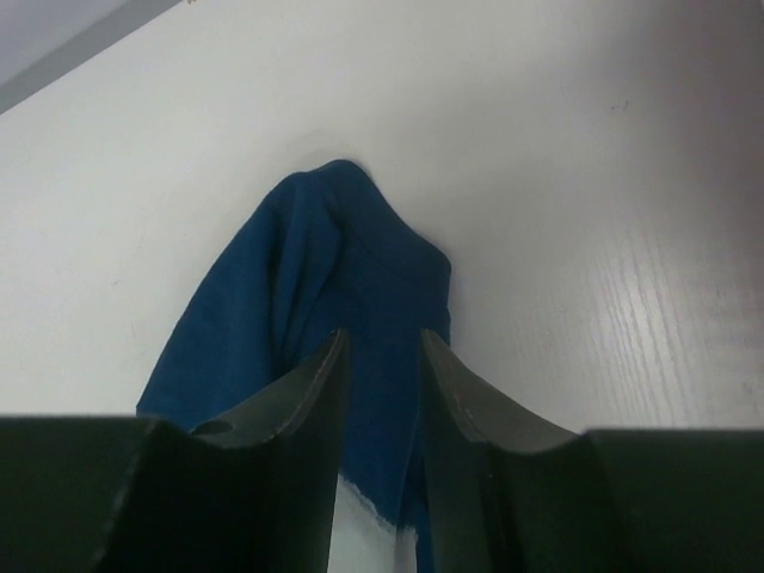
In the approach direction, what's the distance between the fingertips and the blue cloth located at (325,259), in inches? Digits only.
2.6
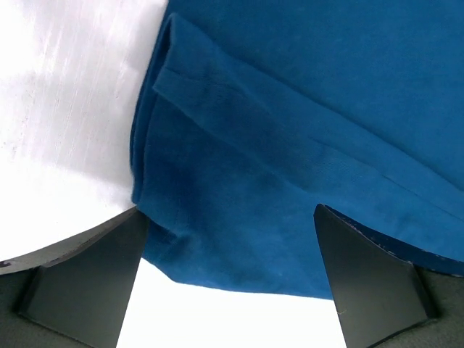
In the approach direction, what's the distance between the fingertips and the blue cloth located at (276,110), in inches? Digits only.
1.4
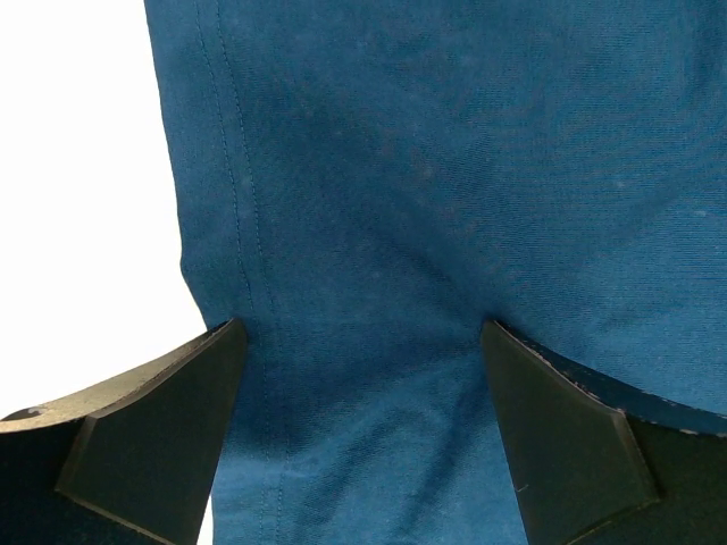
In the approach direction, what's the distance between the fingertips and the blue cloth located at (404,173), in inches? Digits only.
1.1
